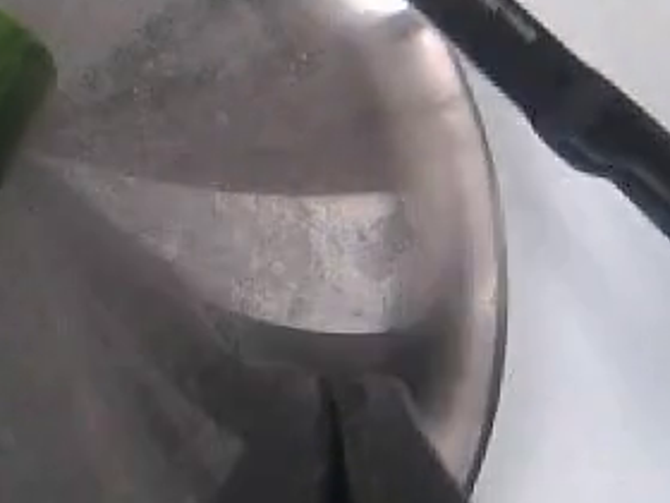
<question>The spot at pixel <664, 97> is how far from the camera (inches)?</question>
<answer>Looks like 15 in.</answer>
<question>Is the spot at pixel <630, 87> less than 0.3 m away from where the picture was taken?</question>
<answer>no</answer>
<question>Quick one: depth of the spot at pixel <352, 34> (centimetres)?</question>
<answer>31 cm, roughly.</answer>
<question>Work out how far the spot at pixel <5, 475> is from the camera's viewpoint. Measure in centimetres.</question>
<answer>I'd say 23 cm.</answer>
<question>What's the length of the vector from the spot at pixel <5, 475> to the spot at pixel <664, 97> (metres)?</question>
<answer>Just about 0.25 m.</answer>
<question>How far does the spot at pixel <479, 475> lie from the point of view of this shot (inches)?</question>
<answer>Approximately 11 in.</answer>
